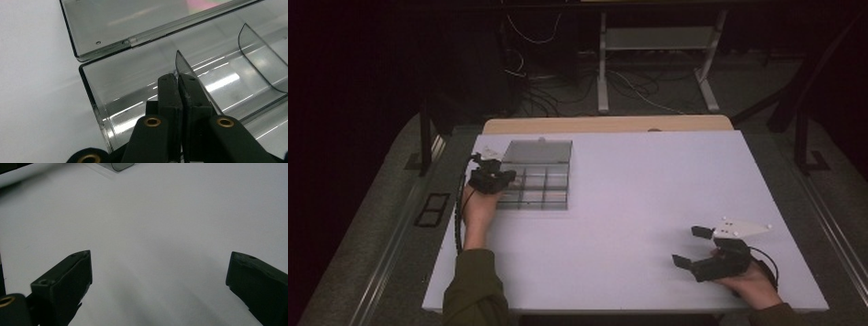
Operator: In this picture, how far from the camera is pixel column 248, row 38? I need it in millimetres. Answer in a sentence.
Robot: From where the picture was taken, pixel column 248, row 38 is about 165mm away.
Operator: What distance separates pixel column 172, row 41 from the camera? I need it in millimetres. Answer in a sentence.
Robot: The scene depth at pixel column 172, row 41 is 168mm.
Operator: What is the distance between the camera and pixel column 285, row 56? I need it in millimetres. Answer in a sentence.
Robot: Relative to the camera, pixel column 285, row 56 sits at a depth of 158mm.
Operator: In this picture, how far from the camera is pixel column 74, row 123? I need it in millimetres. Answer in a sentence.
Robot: In camera coordinates, pixel column 74, row 123 has a depth of 147mm.
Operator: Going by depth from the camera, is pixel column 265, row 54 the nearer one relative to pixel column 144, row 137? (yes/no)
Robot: No.
